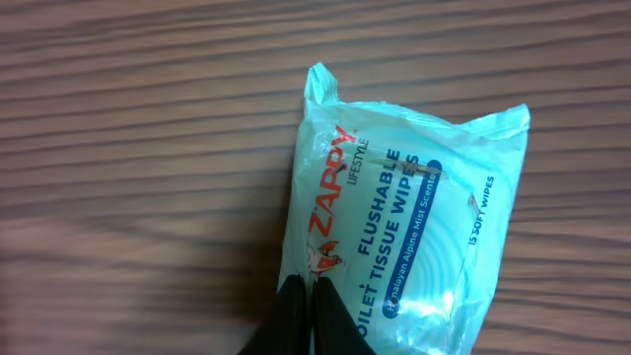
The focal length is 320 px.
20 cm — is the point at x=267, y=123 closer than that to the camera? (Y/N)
Y.
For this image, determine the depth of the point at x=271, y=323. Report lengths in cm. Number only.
6.5
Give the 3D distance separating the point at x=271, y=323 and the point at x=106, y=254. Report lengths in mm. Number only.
86
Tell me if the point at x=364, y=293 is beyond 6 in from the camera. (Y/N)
N.
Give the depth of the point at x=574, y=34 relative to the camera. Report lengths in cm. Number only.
13.1
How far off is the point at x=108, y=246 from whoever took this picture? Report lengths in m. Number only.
0.118
